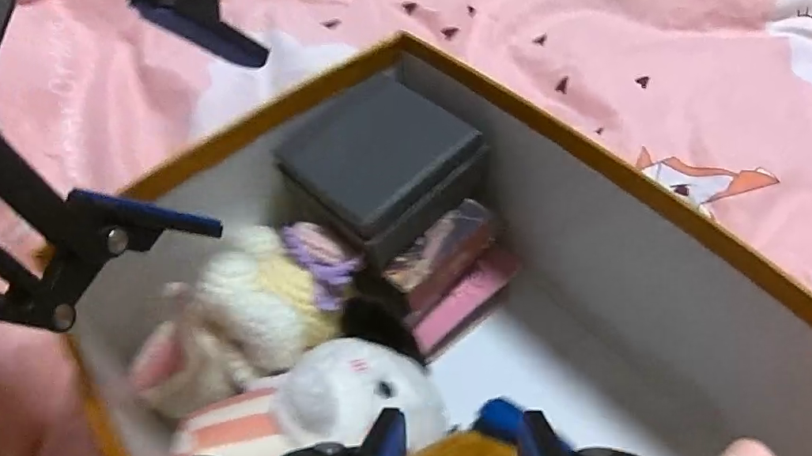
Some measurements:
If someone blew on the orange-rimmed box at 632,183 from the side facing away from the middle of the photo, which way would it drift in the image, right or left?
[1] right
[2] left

[2]

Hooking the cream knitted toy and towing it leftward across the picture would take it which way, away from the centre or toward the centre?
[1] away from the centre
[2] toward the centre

[1]

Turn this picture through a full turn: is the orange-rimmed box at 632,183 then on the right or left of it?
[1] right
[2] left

[1]

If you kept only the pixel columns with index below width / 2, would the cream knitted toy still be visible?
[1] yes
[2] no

[1]

